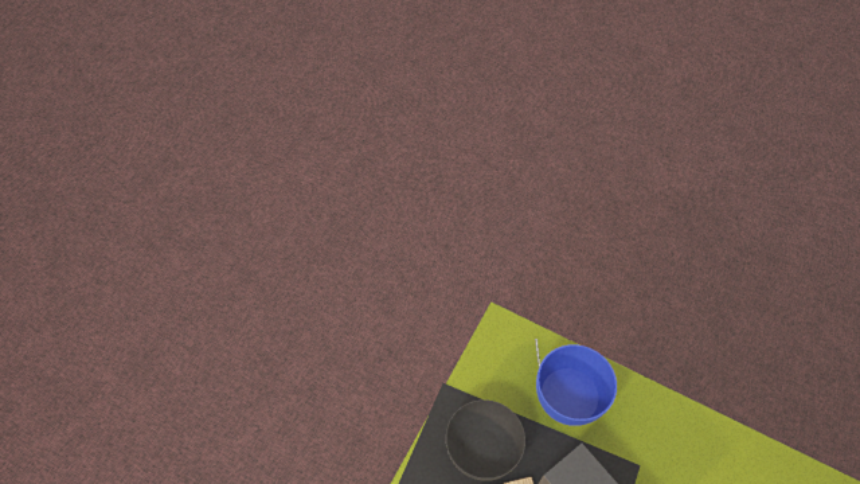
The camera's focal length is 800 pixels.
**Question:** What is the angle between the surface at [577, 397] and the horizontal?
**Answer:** about 0 degrees

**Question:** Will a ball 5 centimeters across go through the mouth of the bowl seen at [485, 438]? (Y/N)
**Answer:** Y

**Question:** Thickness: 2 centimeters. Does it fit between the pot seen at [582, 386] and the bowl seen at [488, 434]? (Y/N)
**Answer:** Y

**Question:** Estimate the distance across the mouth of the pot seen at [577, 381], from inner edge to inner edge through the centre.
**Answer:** about 10 centimeters

